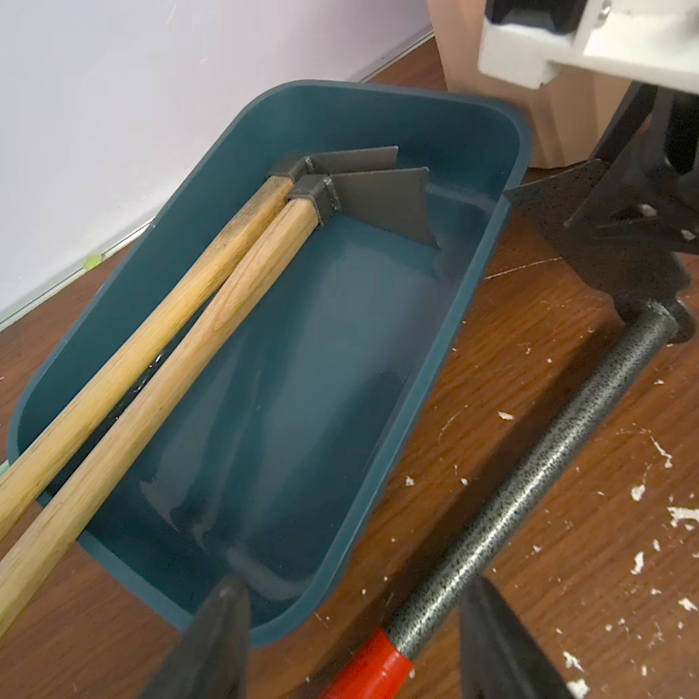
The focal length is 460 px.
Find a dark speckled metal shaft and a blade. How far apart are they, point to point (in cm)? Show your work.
Dark speckled metal shaft: pixel (654, 327), depth ≈ 25.5 cm
Blade: pixel (380, 199), depth ≈ 36.2 cm
Difference across the image ≈ 17.1 cm
Depth difference = 36.2 - 25.5 = 10.7 cm
Straight-line distance = √(difference across the image² + depth difference²) = √(17.1² + 10.7²) = 20.2 cm
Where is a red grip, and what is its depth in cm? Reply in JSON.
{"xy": [376, 672], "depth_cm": 21.5}
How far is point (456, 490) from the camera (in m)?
0.272
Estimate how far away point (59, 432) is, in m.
0.277
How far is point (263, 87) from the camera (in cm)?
48.3
